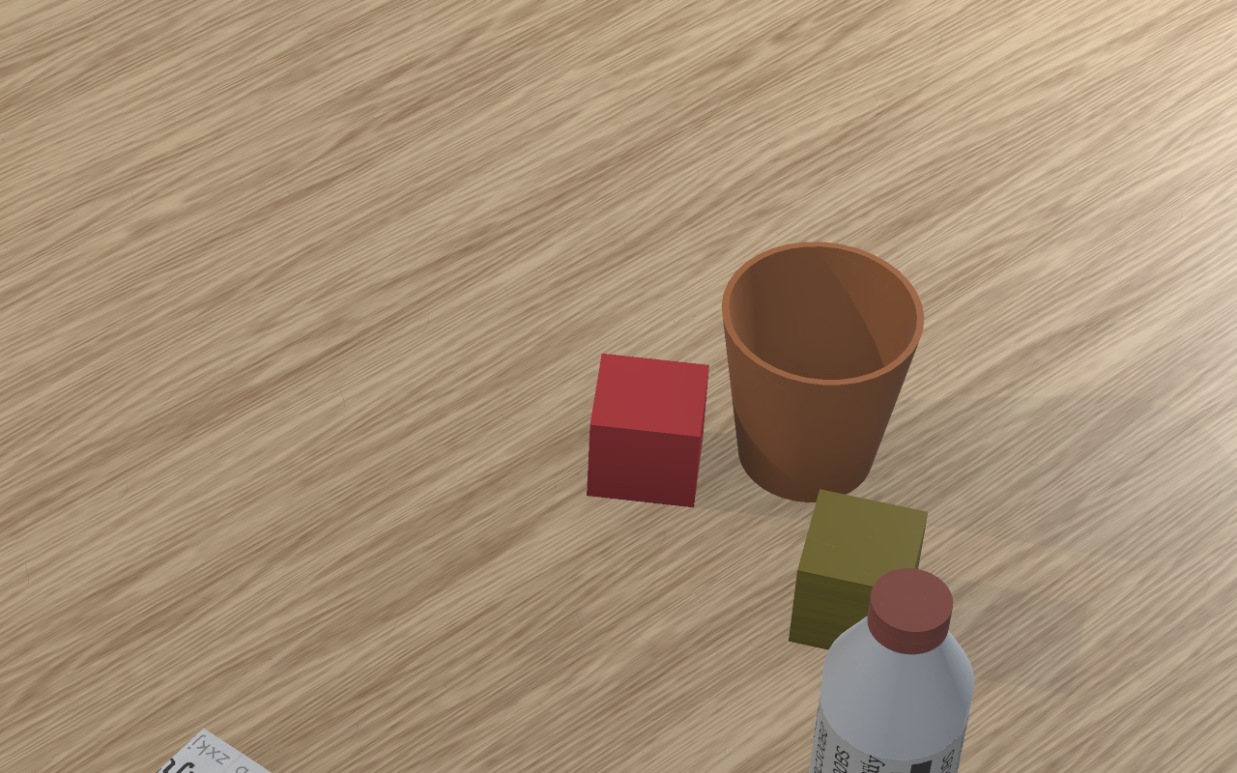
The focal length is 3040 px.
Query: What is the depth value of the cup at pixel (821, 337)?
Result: 1.34 m
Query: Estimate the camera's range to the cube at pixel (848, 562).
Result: 1.25 m
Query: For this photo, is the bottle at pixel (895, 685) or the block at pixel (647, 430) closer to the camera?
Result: the bottle
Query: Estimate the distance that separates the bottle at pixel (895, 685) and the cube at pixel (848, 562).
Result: 0.14 m
